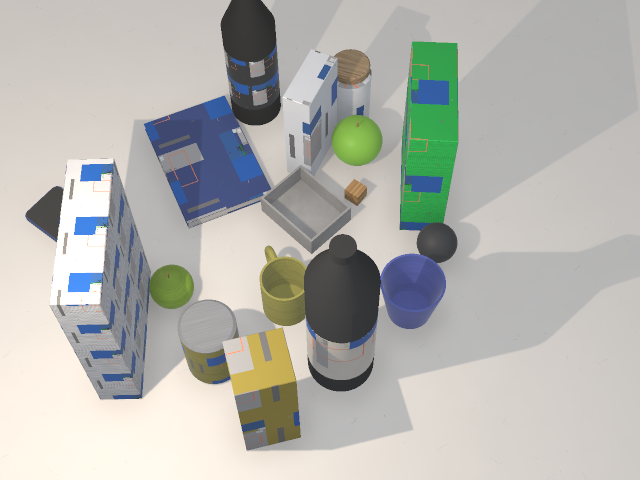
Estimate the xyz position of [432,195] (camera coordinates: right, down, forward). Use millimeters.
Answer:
(152, -60, 1378)

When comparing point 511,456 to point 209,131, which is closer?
point 511,456

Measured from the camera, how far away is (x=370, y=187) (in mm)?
1500

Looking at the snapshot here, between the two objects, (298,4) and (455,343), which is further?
(298,4)

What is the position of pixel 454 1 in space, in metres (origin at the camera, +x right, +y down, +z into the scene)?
(0.222, -0.394, 1.680)

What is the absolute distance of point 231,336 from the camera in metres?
1.264

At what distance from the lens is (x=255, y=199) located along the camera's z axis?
1483 millimetres

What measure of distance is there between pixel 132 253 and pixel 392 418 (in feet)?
1.301

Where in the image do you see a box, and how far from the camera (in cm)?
(310,112), 136.5 cm

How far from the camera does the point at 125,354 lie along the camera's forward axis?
4.038ft

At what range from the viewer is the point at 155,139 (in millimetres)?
1529

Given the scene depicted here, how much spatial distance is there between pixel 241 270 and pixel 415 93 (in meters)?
0.352

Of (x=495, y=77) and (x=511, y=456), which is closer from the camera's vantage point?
(x=511, y=456)

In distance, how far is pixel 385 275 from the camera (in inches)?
53.05

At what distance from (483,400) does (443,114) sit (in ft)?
1.234

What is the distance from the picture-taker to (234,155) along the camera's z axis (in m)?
1.513

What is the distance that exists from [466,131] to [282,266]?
38.2 centimetres

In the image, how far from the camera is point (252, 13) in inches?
54.00
